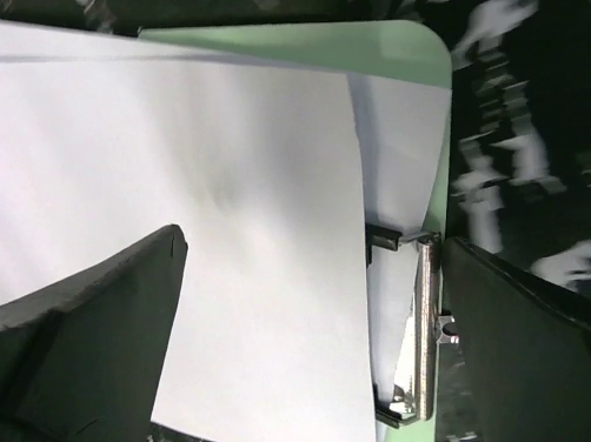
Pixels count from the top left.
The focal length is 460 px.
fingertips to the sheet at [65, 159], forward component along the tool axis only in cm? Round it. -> About 5 cm, forward only.
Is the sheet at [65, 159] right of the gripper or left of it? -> Looks like left.
